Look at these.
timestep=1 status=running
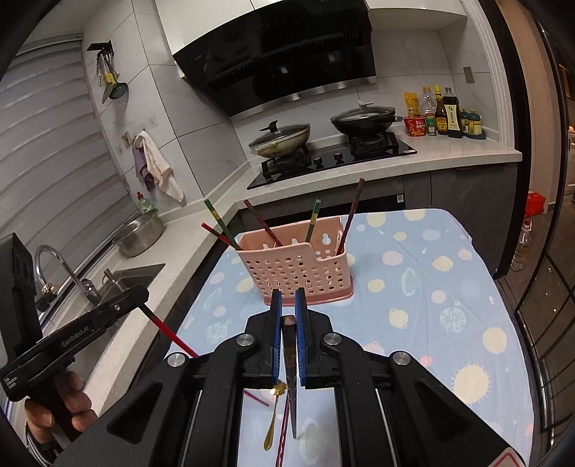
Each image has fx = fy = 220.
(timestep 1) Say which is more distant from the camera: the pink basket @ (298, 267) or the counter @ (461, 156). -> That would be the counter.
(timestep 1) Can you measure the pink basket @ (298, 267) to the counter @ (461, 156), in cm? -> I'd say 76.5 cm.
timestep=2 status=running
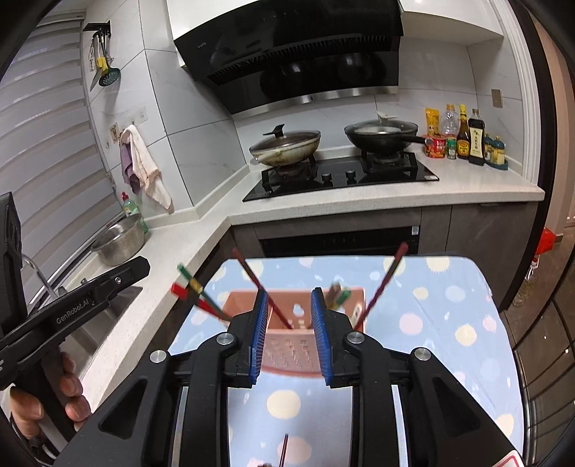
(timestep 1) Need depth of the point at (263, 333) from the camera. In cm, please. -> Around 8.5 cm.
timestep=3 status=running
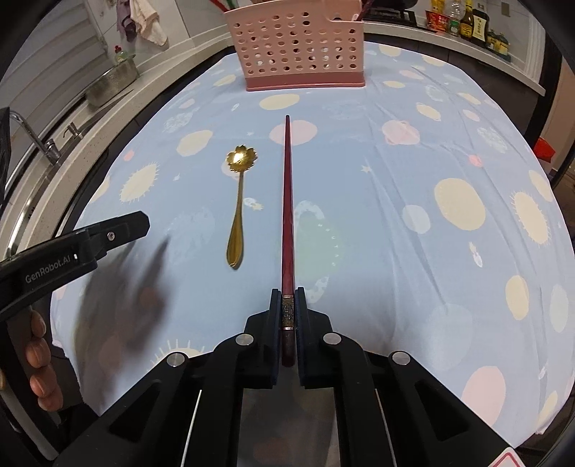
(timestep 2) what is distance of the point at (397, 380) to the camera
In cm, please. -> Looks like 6.3 cm.
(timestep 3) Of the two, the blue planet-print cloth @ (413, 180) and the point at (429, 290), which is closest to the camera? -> The closer one is the point at (429, 290).
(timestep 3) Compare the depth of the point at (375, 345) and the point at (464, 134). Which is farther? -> The more distant is the point at (464, 134).
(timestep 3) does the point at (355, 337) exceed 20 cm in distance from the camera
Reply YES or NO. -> NO.
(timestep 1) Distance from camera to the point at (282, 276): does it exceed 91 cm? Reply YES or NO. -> NO.
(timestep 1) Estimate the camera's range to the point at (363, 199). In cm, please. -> That's 80.7 cm.
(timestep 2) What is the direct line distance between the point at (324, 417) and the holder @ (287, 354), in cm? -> Somewhere around 11.8 cm.
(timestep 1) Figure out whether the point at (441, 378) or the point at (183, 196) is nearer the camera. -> The point at (441, 378), by the look of it.
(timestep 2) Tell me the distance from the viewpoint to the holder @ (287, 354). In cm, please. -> Looks like 27.4 cm.
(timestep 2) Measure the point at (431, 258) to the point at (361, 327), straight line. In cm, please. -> About 29.6 cm, straight-line.
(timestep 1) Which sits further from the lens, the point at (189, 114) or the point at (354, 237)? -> I'd go with the point at (189, 114).
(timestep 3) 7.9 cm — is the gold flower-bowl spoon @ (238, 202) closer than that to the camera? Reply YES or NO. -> NO.
